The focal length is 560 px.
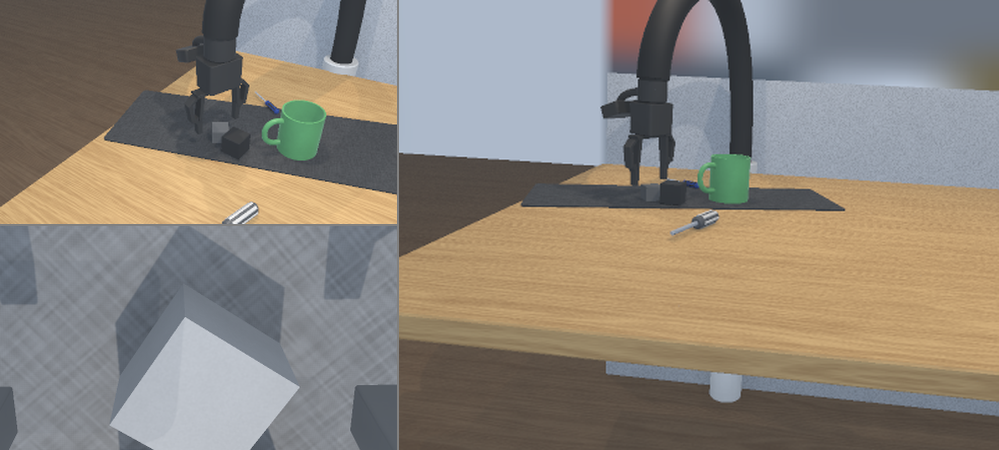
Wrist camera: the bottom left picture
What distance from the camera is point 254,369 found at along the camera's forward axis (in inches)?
5.18

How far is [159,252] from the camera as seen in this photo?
0.481 ft

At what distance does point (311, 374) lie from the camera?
16.2cm

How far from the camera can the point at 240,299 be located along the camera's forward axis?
0.501 feet
